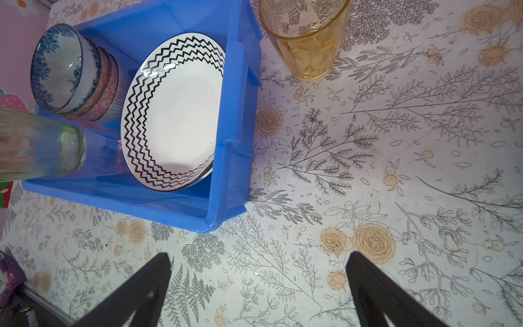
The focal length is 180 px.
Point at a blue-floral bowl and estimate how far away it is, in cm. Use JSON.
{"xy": [66, 69], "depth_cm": 29.9}
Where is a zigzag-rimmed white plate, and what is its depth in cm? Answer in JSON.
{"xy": [171, 106], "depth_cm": 29.5}
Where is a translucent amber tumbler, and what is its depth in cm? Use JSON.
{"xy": [304, 25], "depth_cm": 25.5}
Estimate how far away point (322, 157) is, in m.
0.23
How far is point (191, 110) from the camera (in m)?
0.28
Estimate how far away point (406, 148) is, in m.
0.20
